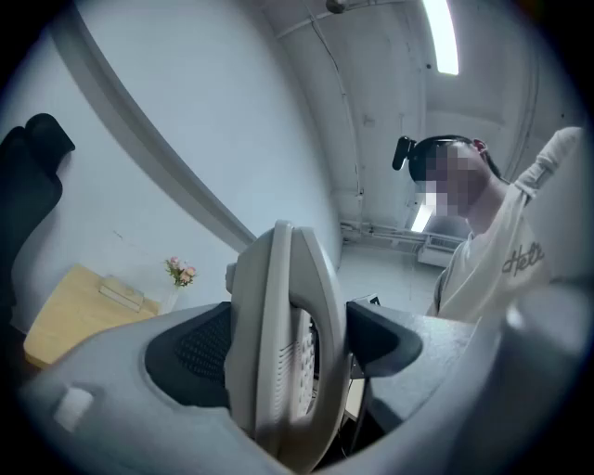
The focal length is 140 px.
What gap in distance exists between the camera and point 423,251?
7.642ft

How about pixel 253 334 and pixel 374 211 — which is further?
pixel 374 211

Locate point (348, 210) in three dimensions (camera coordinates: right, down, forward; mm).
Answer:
(1044, -527, 2687)

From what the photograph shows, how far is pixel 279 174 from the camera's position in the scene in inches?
46.99

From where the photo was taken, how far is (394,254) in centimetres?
304.0

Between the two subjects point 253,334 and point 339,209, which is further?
point 339,209

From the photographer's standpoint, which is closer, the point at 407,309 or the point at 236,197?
the point at 236,197

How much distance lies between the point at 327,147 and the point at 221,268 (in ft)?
6.733

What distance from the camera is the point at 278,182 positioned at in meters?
1.201

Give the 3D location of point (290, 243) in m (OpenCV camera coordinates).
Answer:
(-0.004, 0.006, 0.108)

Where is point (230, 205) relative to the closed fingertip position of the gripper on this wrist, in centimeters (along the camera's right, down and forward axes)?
(-42.9, -25.2, 73.0)

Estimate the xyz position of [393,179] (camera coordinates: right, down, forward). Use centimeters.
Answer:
(155.3, -91.6, 190.4)

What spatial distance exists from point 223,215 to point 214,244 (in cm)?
22.2

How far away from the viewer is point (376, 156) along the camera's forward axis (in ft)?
5.761

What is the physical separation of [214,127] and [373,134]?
6.356 ft

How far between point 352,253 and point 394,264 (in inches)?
42.76

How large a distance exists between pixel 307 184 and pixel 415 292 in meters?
3.194

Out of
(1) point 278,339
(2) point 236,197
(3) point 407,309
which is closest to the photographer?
(1) point 278,339

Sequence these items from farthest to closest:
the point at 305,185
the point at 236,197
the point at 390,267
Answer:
the point at 390,267 → the point at 305,185 → the point at 236,197

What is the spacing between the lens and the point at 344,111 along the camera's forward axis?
4.355ft

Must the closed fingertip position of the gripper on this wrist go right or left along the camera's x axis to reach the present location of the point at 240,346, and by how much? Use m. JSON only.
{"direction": "left", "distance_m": 0.050}

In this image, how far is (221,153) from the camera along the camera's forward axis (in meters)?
0.714

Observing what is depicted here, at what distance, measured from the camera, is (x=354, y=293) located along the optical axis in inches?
114.54

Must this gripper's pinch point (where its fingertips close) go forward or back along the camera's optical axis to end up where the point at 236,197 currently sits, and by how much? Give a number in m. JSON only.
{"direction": "forward", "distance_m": 0.755}

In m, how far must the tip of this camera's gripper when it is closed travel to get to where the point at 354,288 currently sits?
3.355

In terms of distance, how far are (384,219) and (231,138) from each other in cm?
292.4

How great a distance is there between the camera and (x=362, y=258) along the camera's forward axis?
129.91 inches
